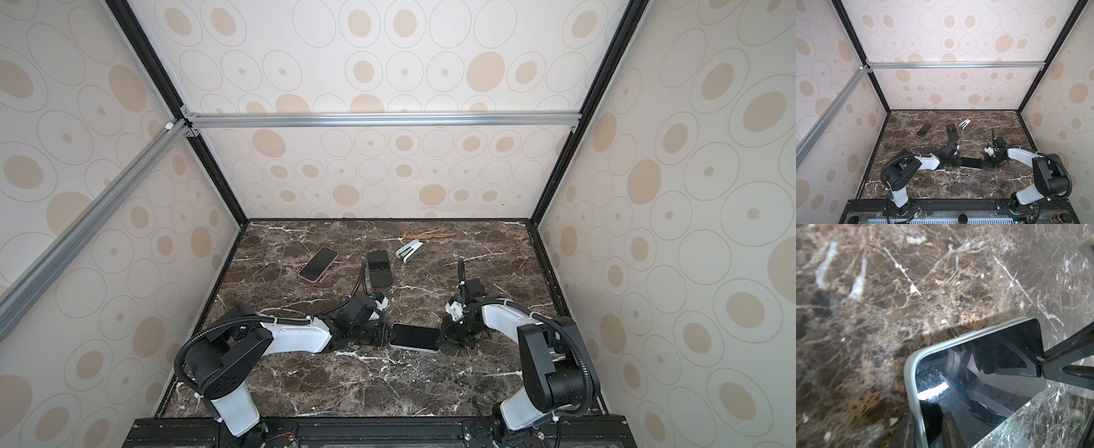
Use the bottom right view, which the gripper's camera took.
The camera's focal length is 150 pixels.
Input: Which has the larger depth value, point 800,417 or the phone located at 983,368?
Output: the phone located at 983,368
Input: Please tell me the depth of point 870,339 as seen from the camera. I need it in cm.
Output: 8.4 centimeters
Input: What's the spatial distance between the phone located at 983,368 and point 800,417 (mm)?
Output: 113 millimeters
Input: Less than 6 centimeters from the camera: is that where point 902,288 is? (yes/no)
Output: no
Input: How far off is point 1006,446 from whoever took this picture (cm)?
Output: 16.1 centimeters
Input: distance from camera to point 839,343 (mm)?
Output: 74 millimeters
